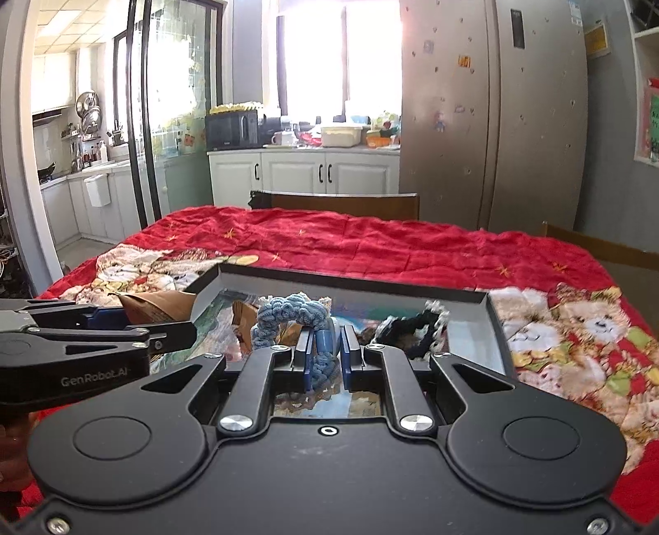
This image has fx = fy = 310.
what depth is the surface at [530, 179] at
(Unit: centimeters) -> 113.6 centimeters
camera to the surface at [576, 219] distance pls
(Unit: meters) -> 1.157 meters
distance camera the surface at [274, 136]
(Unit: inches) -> 77.2 inches
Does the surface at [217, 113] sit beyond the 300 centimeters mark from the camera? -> No
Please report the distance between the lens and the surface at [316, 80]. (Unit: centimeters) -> 204.5 centimeters
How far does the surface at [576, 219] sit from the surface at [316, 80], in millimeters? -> 1978 millimeters
